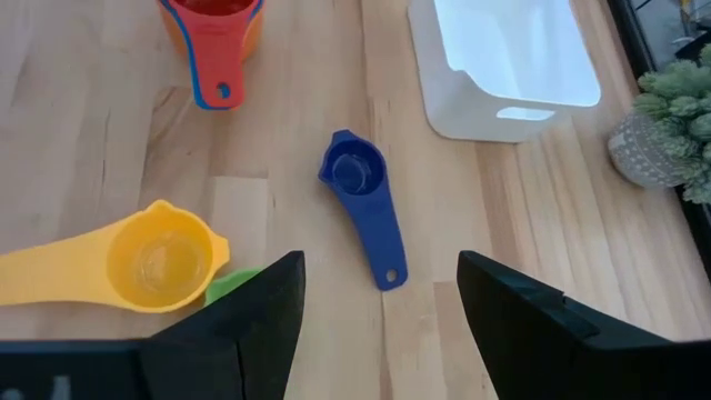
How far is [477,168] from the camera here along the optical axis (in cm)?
36.6

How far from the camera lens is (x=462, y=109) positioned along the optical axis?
0.319 metres

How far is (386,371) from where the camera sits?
0.906 ft

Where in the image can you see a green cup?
(237, 281)

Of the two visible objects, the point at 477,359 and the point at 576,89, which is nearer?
the point at 477,359

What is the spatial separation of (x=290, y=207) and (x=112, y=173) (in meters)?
0.133

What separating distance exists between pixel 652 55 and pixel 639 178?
8.53 inches

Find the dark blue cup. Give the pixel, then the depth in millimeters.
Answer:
(358, 195), 297 millimeters

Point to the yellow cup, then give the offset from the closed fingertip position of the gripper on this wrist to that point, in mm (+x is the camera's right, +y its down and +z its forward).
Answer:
(156, 261), offset (-149, 23, 141)

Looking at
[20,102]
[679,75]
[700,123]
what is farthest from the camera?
[679,75]

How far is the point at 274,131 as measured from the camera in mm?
315

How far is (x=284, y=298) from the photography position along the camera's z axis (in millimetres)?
81

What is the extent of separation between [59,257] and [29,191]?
0.226ft

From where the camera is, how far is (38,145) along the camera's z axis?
257 millimetres

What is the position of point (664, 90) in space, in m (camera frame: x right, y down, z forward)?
(0.307, -0.110, 0.351)

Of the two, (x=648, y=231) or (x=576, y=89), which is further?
(x=648, y=231)

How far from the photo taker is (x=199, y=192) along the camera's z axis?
11.00 inches

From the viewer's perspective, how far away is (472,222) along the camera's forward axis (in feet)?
1.125

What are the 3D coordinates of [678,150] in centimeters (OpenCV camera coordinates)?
(30.7, -4.8, 33.6)

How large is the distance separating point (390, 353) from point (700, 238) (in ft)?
1.343
